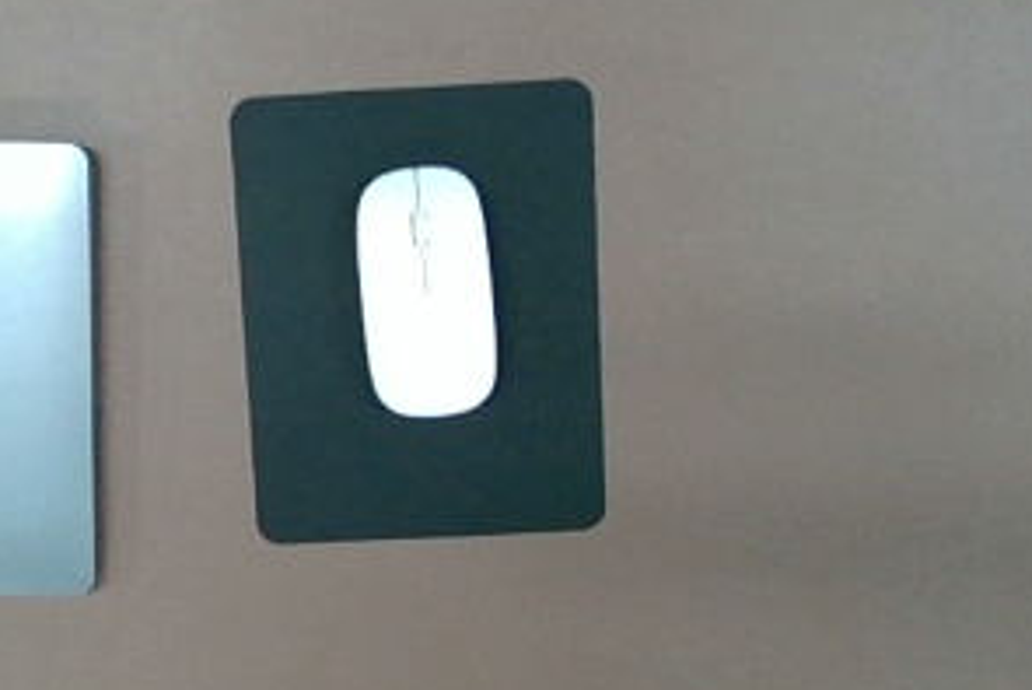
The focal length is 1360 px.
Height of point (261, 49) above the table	0 cm
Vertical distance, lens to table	63 cm
